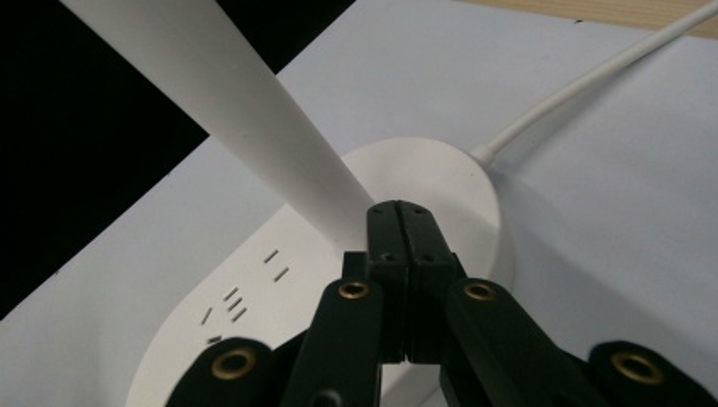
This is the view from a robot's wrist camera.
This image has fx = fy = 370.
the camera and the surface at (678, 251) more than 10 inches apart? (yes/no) no
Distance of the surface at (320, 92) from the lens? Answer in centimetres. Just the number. 28
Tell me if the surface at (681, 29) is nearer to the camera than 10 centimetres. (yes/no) no
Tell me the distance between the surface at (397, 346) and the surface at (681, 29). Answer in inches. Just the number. 8
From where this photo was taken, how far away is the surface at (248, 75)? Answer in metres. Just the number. 0.08
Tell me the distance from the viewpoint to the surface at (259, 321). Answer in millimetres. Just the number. 146
